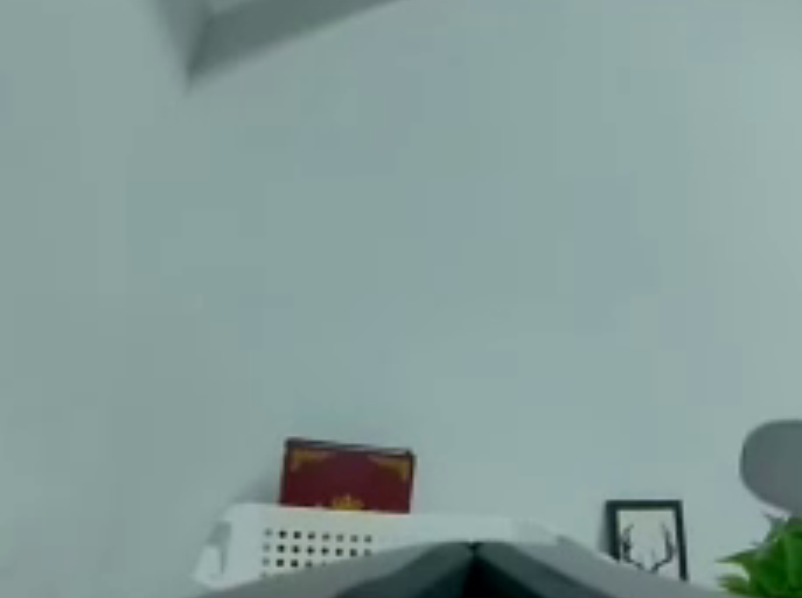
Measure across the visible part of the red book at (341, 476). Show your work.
Real size ≈ 16.3 cm
Edge pixels: (285, 471), (411, 484)
Apparent size = √((411 - 285)² + (484 - 471)²) = 127 px
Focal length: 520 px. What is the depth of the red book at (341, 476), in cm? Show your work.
Depth = focal length × real size / apparent size = 520 × 16.3 / 127 = 66.7 cm
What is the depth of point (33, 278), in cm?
45.2
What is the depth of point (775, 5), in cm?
127.5
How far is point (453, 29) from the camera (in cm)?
94.1
